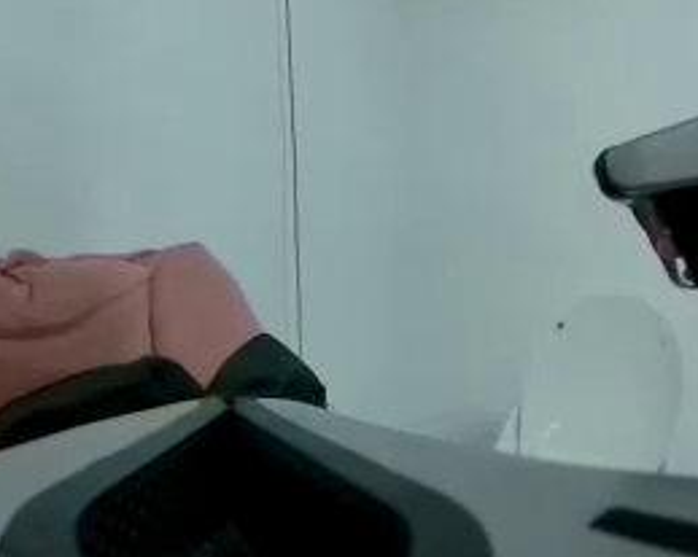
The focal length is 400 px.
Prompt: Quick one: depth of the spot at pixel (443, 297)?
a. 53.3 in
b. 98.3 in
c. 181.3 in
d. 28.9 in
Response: a.

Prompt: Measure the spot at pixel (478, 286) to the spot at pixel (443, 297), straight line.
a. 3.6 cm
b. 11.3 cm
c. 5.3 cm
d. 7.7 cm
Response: b.

